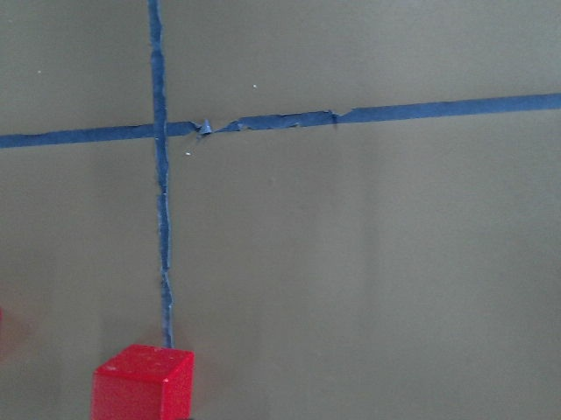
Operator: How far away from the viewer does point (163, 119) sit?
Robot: around 0.303 m
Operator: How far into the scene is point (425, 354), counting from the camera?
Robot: around 0.288 m
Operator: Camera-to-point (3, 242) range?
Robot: around 0.322 m
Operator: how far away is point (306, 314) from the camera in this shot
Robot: around 0.296 m
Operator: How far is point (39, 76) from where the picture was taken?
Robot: around 0.314 m
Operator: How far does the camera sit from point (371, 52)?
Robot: around 0.285 m
